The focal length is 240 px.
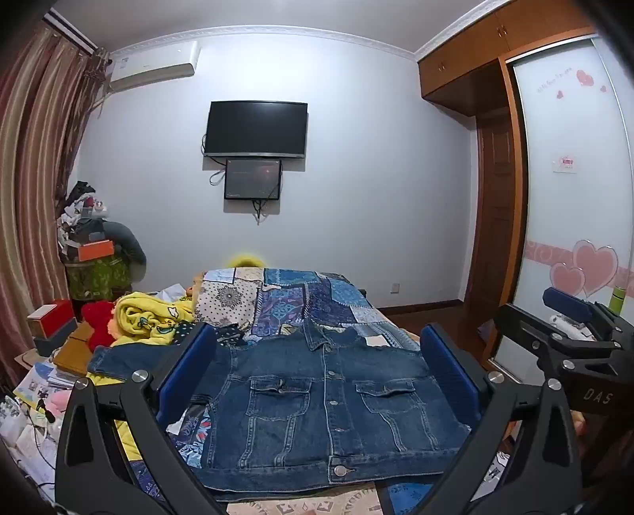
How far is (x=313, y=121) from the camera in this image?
1645 millimetres

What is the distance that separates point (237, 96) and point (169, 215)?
1.041 meters

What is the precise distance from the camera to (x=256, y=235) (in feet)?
5.716

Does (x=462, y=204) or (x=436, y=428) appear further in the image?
(x=462, y=204)

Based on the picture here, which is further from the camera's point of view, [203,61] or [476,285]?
[476,285]

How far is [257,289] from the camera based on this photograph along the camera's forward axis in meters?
0.945

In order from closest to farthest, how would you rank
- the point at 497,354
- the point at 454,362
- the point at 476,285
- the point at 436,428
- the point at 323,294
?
1. the point at 454,362
2. the point at 436,428
3. the point at 323,294
4. the point at 497,354
5. the point at 476,285

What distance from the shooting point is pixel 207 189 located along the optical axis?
158.4 cm

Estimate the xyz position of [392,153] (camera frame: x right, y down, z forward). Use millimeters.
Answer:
(635, -855, 1831)

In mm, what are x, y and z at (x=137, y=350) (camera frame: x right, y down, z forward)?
(-468, 248, 471)

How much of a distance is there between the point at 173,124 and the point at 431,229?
2365 millimetres

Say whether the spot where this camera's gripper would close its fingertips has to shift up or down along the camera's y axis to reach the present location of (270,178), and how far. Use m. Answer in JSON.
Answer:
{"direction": "up", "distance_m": 0.565}

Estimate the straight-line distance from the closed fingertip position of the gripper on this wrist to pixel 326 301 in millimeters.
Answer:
836

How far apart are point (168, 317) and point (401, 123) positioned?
2.128 metres

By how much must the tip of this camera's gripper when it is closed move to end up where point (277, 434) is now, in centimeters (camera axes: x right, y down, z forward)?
(-6.1, 24.5, 16.9)

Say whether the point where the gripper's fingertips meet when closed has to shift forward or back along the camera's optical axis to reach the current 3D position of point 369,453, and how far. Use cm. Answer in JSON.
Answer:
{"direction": "forward", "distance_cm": 10.7}

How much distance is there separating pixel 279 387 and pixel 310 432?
14.6 centimetres

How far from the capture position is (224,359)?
52.5 cm

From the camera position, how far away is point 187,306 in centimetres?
75.5

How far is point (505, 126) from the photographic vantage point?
146.2 centimetres

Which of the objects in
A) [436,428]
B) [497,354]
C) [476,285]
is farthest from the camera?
[476,285]

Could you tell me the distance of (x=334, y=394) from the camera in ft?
1.419

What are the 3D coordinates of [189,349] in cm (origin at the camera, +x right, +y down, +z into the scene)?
(-5.4, 4.0, 8.7)

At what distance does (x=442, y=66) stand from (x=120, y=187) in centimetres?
277.4

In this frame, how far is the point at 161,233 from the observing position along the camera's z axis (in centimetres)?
155.9

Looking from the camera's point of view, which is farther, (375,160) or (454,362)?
(375,160)

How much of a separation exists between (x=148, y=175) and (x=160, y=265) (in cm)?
70.2
